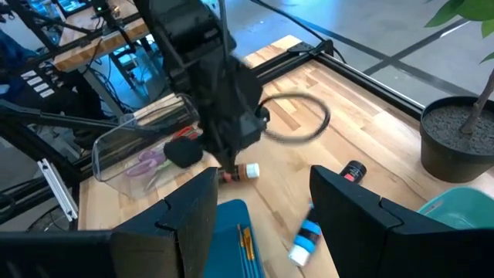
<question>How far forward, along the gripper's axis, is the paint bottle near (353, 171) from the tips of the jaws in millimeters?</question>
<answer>287 millimeters</answer>
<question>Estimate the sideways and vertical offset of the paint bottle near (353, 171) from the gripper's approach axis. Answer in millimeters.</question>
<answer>right: 175 millimeters, down: 151 millimeters</answer>
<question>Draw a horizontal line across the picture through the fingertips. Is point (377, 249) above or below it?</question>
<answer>below</answer>
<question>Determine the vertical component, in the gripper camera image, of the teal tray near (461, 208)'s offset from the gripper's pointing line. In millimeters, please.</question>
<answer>down: 166 millimeters</answer>
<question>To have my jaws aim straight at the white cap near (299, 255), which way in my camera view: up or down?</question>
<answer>down</answer>
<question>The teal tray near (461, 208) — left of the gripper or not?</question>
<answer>no</answer>
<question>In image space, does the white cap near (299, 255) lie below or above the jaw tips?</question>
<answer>below</answer>
